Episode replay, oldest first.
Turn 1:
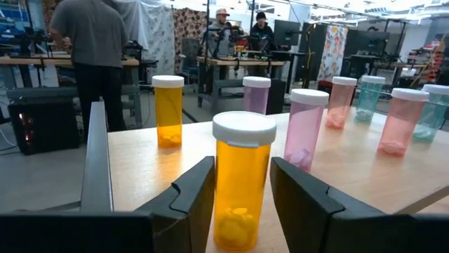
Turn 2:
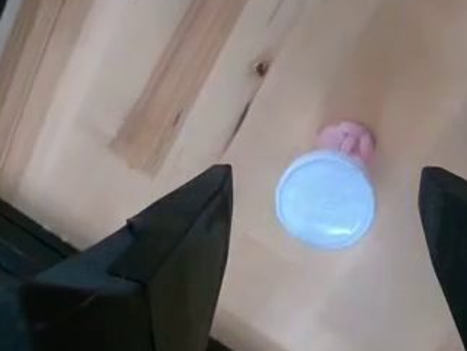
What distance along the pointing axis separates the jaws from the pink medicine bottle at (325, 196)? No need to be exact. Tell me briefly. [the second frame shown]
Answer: Estimated 1 cm.
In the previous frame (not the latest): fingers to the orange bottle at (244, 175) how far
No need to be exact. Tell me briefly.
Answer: About 1 cm straight-line.
